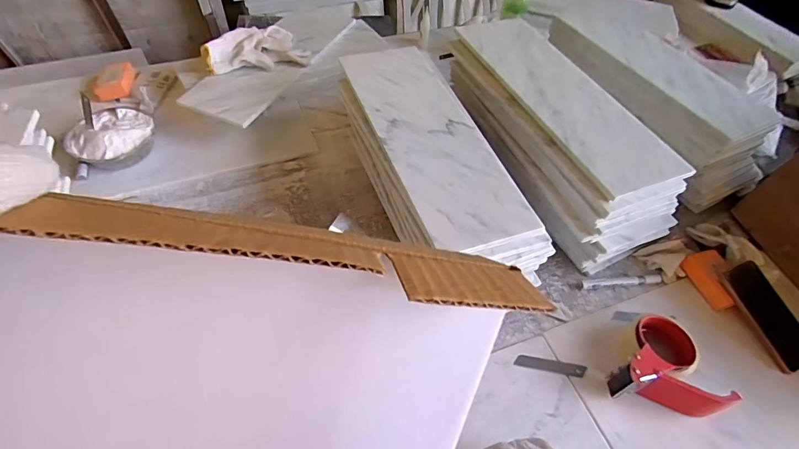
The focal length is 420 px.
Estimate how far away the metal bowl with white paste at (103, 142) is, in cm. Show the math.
Opposite edges: (63, 140), (153, 139)
Physical size ≈ 16.7 cm
Size in the image = √((153 - 63)² + (140 - 139)²) = 90 px
Distance = focal length · physical size / size in the image = 420 · 16.7 / 90 = 77.9 cm
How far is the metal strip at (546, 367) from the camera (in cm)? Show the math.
Opposite edges: (515, 358), (585, 372)
Physical size ≈ 10.1 cm
Size in the image = √((585 - 515)² + (372 - 358)²) = 71 px
Distance = focal length · physical size / size in the image = 420 · 10.1 / 71 = 59.7 cm
